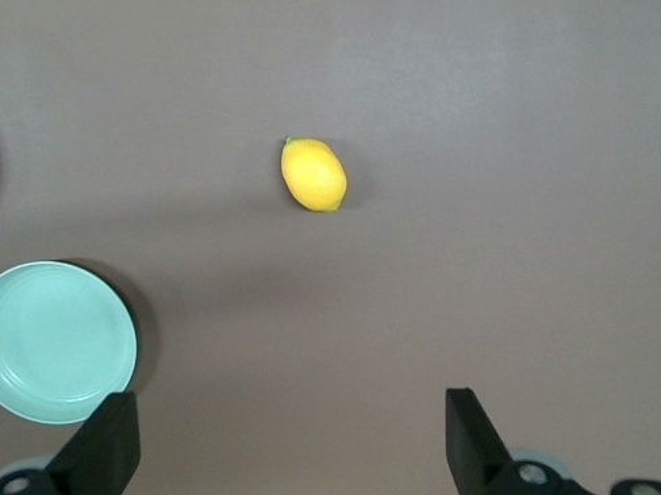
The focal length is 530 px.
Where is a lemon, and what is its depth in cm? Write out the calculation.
Pixel: (314, 173)
Edges: (314, 139), (314, 210)
Span in the image = 210 − 139 = 71 px
Real span ≈ 7.5 cm
Depth = focal length × real span ÷ span in the image = 530 × 7.5 ÷ 71 = 56.0 cm
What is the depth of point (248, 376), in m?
0.631
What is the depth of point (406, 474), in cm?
64.4
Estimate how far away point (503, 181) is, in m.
0.591
